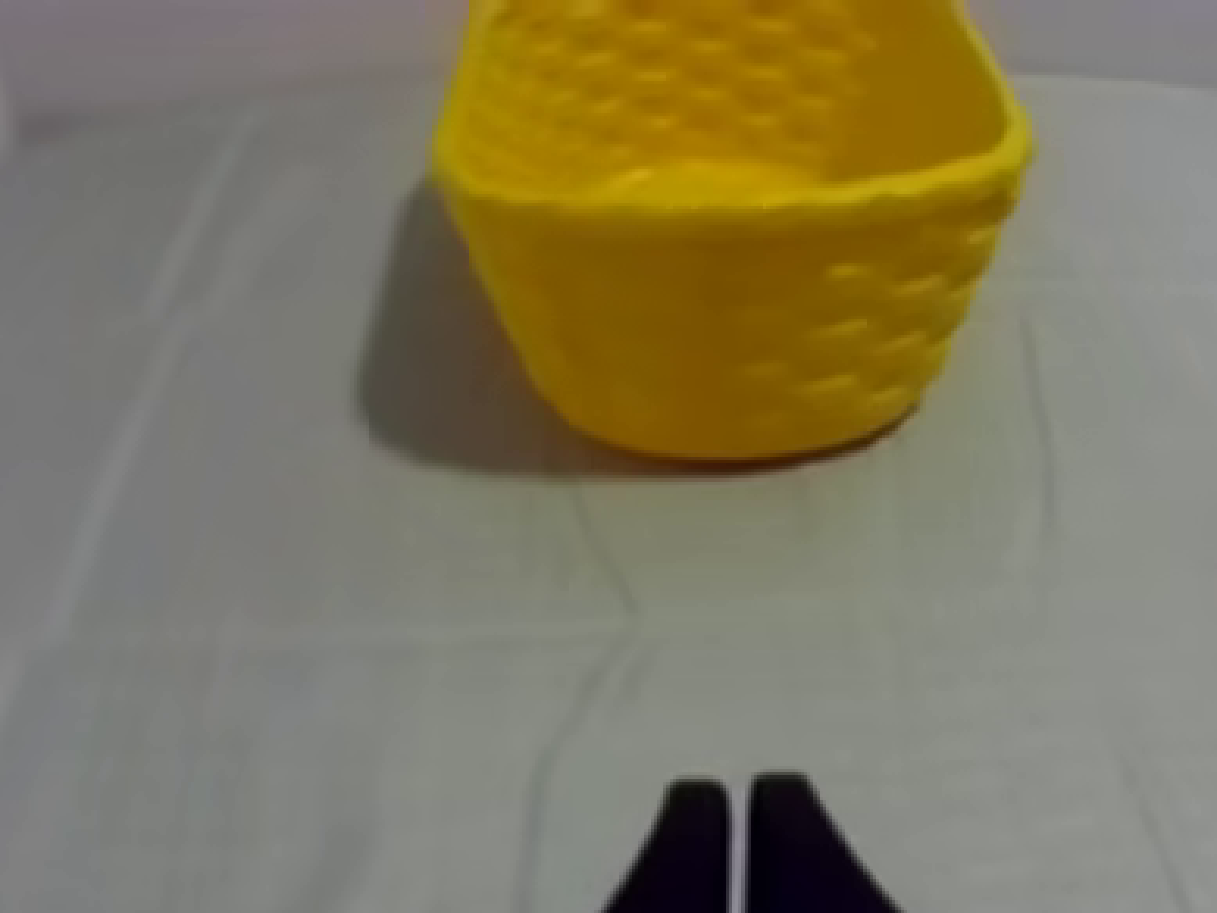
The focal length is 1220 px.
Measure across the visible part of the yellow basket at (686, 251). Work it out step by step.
Physical size ≈ 16.8 cm
Opposite edges: (461, 229), (996, 229)
Size in pixels = 996 − 461 = 535 px
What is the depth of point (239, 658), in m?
0.377
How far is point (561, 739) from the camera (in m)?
0.353
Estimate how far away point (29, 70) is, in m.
0.618
